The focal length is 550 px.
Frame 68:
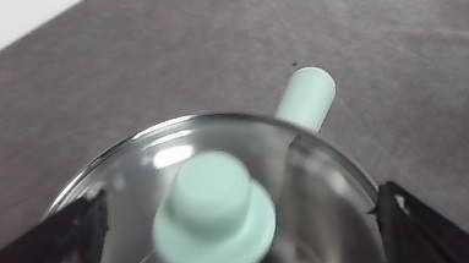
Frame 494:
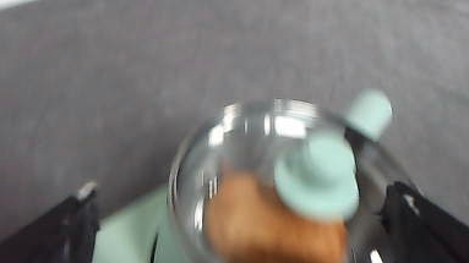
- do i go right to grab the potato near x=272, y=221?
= yes
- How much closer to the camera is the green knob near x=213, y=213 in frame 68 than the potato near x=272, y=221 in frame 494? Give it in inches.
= 4.5
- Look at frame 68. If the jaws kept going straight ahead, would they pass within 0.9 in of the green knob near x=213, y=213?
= no
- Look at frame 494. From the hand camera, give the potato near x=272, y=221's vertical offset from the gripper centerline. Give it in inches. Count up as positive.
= -4.9
